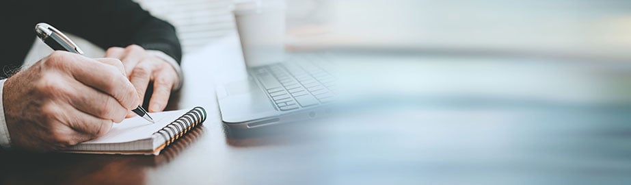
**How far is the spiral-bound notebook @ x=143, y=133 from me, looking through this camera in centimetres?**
54.9

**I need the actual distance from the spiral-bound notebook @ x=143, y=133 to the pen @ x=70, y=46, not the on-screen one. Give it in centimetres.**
11.8

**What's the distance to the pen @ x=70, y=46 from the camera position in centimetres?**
60.0

